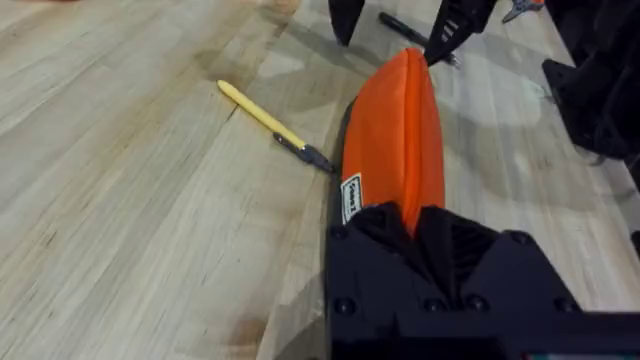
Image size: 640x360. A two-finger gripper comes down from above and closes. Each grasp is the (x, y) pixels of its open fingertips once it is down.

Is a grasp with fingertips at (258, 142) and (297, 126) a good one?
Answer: Yes

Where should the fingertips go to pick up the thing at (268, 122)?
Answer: [[252, 137], [301, 127]]

